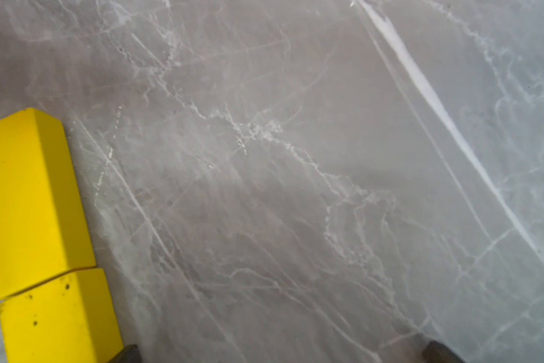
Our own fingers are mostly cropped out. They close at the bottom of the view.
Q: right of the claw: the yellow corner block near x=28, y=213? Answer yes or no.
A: No.
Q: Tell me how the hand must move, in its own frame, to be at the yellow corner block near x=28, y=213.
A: 9.4 centimeters to the left / 3.7 centimeters up / 2.7 centimeters forward.
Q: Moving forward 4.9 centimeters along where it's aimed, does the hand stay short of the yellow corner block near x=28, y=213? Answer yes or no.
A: No.
